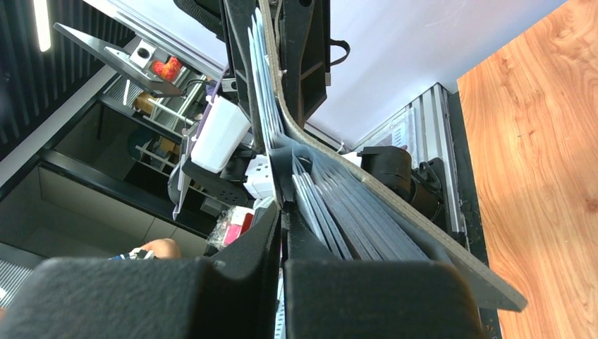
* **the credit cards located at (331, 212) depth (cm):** 10
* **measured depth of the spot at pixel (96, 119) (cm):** 427
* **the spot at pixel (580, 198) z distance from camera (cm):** 32
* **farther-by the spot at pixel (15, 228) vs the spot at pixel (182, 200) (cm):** 278
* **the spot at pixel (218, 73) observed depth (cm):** 73
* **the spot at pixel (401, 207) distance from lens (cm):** 10
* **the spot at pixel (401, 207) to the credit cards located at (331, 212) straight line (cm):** 2
